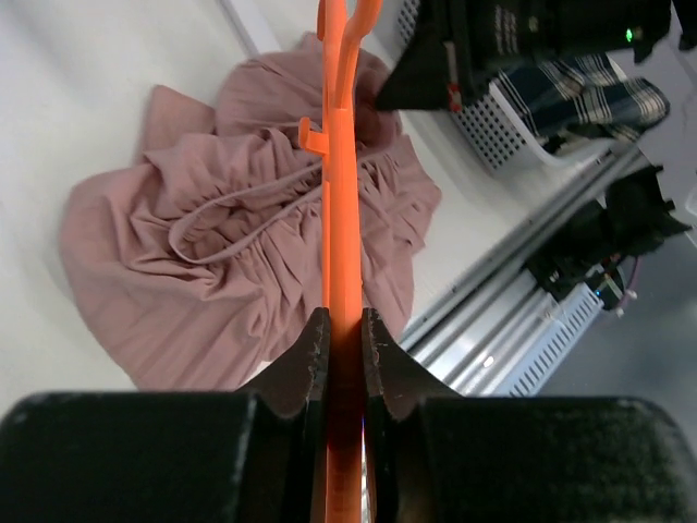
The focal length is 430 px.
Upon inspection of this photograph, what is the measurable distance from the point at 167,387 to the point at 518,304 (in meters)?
0.406

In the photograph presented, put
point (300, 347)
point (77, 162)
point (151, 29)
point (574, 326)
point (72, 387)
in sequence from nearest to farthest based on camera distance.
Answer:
point (300, 347) < point (72, 387) < point (77, 162) < point (151, 29) < point (574, 326)

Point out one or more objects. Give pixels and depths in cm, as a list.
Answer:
- skirt (594,93): 47.1 cm
- pink folds (218,251): 35.2 cm
- orange bar (345,218): 13.5 cm

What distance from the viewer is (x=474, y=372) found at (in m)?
0.467

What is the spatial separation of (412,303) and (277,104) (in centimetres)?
24.9

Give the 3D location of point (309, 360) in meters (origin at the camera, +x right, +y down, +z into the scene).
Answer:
(-0.009, 0.022, 0.094)

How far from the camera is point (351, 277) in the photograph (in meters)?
0.129

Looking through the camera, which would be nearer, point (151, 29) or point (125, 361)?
point (125, 361)

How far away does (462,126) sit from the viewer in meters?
0.578

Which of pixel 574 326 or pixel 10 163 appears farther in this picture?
pixel 574 326

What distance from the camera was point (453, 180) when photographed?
557 mm

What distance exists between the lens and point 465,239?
53.4 cm

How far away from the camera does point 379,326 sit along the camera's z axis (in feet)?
0.393

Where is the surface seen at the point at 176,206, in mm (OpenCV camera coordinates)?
(-139, -43, 336)

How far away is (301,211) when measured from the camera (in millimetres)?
378

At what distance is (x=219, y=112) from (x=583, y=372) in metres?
0.520

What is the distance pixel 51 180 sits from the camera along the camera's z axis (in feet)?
1.197

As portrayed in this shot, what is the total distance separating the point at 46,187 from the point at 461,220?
1.447ft
